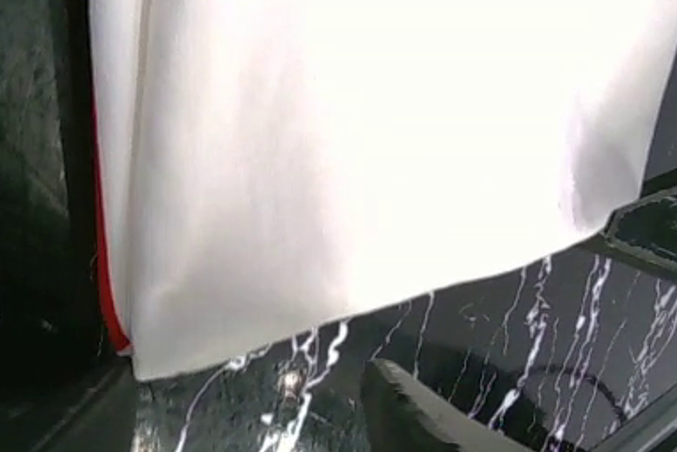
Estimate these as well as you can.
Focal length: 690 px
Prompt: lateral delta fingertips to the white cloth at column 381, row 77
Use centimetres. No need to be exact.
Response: 3 centimetres to the right to line up with the white cloth at column 381, row 77.

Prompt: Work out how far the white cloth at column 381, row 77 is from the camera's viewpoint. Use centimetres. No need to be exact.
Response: About 16 centimetres from the camera.

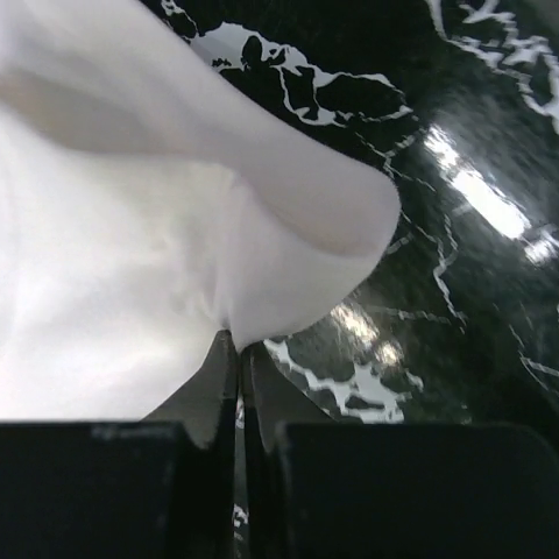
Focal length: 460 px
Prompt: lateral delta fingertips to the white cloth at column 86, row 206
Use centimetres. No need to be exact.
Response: 6 centimetres to the left to line up with the white cloth at column 86, row 206.

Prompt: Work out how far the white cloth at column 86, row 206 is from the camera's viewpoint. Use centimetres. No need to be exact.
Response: About 18 centimetres from the camera.

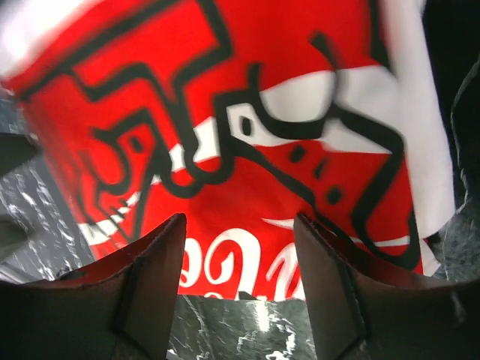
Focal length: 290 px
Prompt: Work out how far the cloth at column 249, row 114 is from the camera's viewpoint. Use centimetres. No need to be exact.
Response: About 13 centimetres from the camera.

